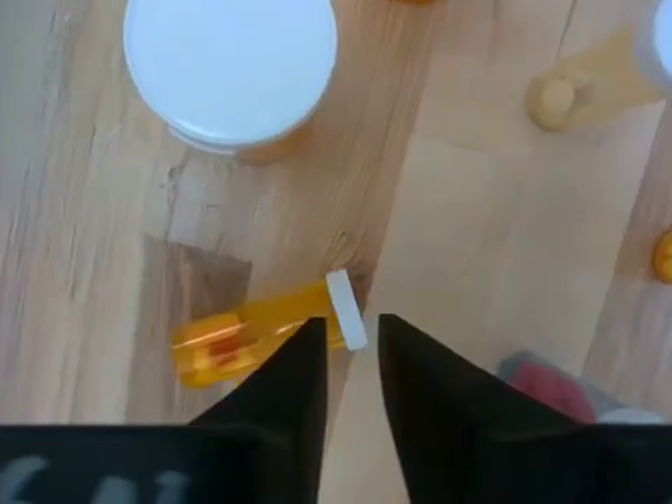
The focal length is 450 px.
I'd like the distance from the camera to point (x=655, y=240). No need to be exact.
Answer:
Roughly 178mm.
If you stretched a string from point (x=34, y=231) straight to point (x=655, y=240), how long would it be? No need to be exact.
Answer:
Roughly 231mm.
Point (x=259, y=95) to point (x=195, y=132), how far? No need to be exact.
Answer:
Roughly 18mm.
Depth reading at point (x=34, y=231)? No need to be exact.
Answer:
Roughly 157mm.
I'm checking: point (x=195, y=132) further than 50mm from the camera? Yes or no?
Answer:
Yes.
